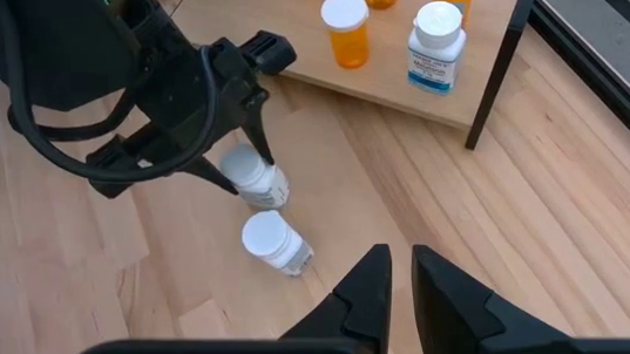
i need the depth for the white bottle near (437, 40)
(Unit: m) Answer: about 0.33 m
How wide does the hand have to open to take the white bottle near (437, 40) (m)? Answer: about 0.05 m
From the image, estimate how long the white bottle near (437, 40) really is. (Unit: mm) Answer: about 88 mm
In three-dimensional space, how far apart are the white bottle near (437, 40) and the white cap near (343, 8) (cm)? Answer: about 10 cm
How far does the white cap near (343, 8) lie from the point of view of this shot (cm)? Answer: about 37 cm
